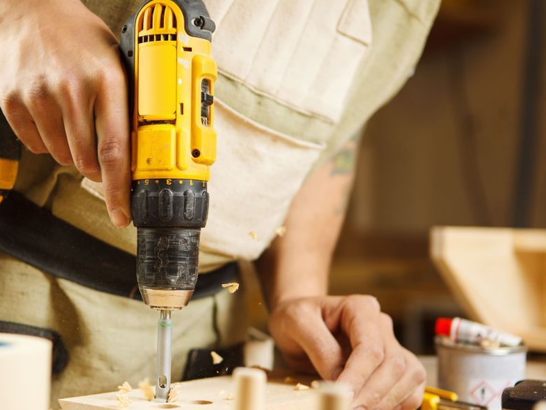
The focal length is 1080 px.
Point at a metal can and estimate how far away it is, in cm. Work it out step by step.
Location: (479, 371)
Opposite edges: (437, 365), (524, 376)
Size in pixels = √((524 − 437)² + (376 − 365)²) = 88 px
Actual size ≈ 8.4 cm
Depth = focal length × actual size / size in pixels = 1080 × 8.4 / 88 = 103.1 cm
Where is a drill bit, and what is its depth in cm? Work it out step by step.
Location: (164, 355)
Opposite edges: (162, 402), (166, 309)
Size in pixels = √((166 − 162)² + (402 − 309)²) = 93 px
Actual size ≈ 7.5 cm
Depth = focal length × actual size / size in pixels = 1080 × 7.5 / 93 = 87.1 cm
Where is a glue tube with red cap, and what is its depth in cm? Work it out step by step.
Location: (472, 332)
Opposite edges: (435, 324), (521, 341)
Size in pixels = √((521 − 435)² + (341 − 324)²) = 88 px
Actual size ≈ 8.6 cm
Depth = focal length × actual size / size in pixels = 1080 × 8.6 / 88 = 105.5 cm
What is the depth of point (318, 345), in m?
1.014
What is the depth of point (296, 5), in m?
1.028
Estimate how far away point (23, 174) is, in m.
0.996
